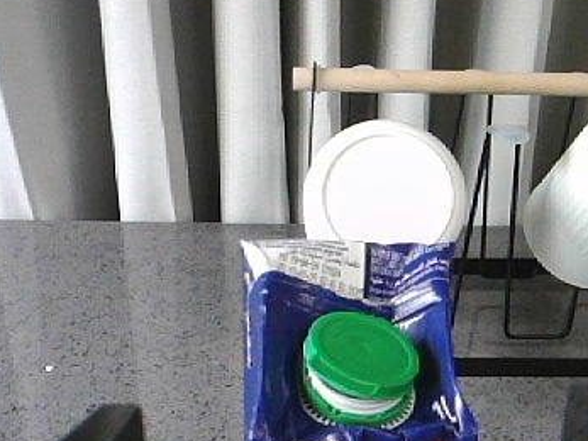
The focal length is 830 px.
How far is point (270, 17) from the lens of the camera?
0.619 m

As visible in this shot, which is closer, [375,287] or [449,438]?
[449,438]

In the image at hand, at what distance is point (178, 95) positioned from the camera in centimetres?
66.3

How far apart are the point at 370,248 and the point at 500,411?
10.74 inches

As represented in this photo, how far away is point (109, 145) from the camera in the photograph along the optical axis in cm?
71.8

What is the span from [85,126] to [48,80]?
0.161ft

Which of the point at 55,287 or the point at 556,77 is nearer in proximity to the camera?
the point at 556,77

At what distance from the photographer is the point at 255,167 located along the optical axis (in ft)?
2.218

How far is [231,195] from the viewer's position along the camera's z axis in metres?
0.695

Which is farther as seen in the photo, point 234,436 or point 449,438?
point 234,436

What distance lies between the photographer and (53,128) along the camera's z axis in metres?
0.682

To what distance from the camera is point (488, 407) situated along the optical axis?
0.485m

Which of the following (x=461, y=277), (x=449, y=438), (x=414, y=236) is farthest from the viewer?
(x=461, y=277)

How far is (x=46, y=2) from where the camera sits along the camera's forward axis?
64.4 centimetres

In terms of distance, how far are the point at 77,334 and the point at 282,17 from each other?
27.1 cm

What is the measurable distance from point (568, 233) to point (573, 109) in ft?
0.310

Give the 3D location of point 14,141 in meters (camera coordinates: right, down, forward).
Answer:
(-0.211, -0.060, 0.665)

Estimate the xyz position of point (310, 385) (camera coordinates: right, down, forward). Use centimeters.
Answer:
(0.4, 4.2, 21.2)

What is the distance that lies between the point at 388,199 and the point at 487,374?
14.9 cm

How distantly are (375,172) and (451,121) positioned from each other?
9.55 inches

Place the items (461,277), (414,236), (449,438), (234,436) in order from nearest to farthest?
1. (449,438)
2. (414,236)
3. (234,436)
4. (461,277)

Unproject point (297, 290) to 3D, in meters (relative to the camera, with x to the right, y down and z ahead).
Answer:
(0.001, 0.020, 0.233)

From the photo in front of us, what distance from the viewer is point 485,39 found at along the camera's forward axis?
63.6 centimetres
